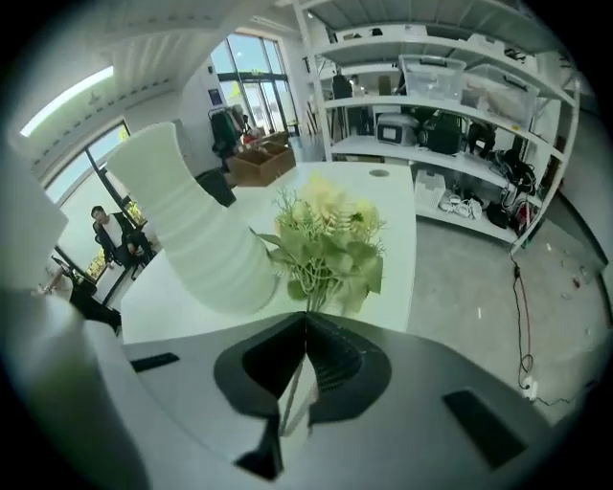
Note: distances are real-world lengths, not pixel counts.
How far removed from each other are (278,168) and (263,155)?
8.4 centimetres

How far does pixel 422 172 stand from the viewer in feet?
3.360

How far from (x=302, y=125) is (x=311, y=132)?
0.464m

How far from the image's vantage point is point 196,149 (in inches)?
91.61

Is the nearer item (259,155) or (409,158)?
(259,155)

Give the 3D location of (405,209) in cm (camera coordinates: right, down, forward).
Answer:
(19.1, -6.6, 24.2)

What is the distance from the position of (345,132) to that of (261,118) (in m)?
4.006

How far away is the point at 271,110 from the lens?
12.374 ft

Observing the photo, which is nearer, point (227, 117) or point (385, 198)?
point (385, 198)

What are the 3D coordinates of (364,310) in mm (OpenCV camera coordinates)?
(67, 77, 151)

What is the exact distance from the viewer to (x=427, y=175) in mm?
1019

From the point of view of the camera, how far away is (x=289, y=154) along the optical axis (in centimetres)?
49.0

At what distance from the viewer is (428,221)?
111.8cm

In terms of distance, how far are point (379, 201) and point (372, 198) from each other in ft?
0.061

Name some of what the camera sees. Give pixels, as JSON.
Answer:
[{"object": "stem", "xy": [307, 299]}]

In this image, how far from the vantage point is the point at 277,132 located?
9.132ft

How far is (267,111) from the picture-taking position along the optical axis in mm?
3669

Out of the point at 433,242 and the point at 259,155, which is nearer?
the point at 259,155
